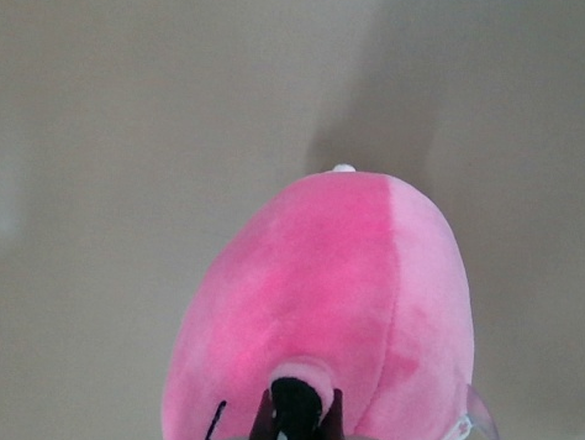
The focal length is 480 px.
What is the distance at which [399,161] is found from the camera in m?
0.511

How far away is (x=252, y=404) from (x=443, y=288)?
0.094 meters

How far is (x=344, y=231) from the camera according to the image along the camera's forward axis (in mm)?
211

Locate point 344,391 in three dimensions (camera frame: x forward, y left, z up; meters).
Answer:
(0.172, -0.019, -0.063)

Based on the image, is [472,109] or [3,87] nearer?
[472,109]

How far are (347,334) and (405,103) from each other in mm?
368

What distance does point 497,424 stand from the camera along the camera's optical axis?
1.977 ft

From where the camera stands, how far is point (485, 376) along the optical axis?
1.907ft

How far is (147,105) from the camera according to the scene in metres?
0.536

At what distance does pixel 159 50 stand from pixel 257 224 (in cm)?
34.9

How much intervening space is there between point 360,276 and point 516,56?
0.380 meters

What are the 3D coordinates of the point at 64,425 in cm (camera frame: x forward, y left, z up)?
(71.5, 33.3, -30.3)

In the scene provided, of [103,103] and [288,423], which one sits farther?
[103,103]

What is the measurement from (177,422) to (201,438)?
20 mm

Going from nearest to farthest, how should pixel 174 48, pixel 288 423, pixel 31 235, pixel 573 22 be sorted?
1. pixel 288 423
2. pixel 573 22
3. pixel 174 48
4. pixel 31 235

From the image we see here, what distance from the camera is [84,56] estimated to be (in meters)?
0.529

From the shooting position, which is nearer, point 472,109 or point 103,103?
point 472,109

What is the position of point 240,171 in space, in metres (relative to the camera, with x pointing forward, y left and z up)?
(0.543, 0.057, 0.054)

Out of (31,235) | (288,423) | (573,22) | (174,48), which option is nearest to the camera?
(288,423)

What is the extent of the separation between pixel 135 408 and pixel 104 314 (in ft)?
0.502

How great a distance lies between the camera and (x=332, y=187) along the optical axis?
238 mm

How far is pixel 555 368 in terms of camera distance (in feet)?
1.849

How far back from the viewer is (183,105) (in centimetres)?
52.9
